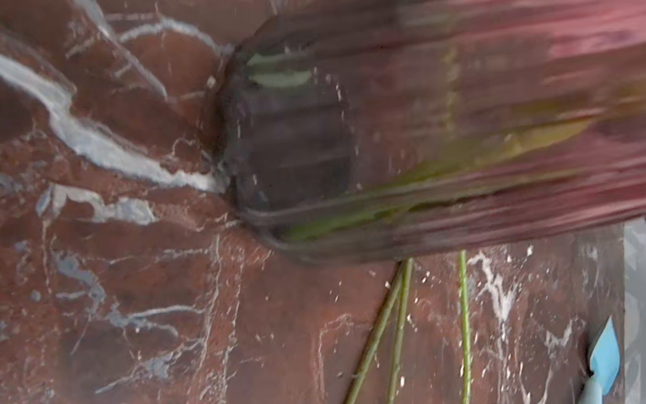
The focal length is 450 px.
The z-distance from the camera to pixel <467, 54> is 11.3 cm.
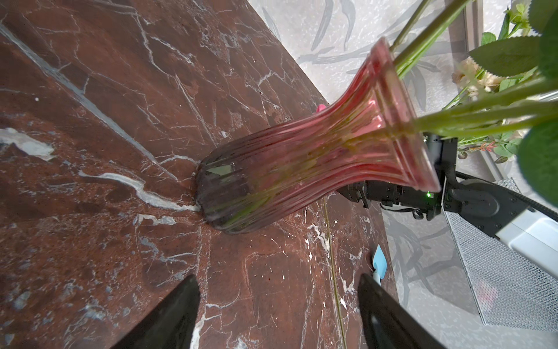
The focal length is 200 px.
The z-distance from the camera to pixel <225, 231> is 22.6 cm.
